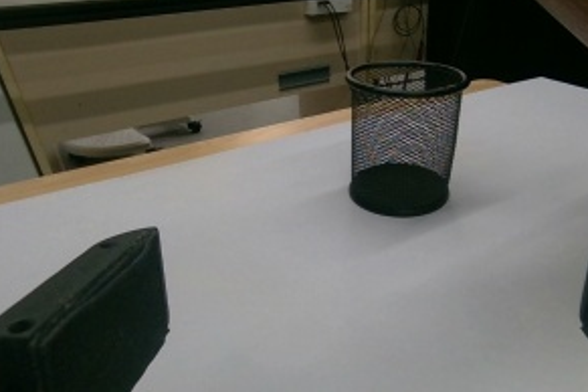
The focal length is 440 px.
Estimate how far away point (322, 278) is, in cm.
28.0
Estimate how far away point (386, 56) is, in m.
1.745
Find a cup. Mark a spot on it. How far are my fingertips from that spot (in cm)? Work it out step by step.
Where the fingertips would meet: at (363, 245), depth: about 11.4 cm
Cup: at (402, 138), depth: about 30.7 cm
Ahead = object depth - fingertip depth = 30.7 - 11.4 = 19.3 cm
Right of the fingertips: about 4.4 cm
Down from the fingertips: about -6.2 cm
Straight-line distance = sqrt(ahead^2 + right^2 + down^2) = sqrt(19.3^2 + 4.4^2 + (-6.2)^2) = 20.7 cm
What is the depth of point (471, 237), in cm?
31.3
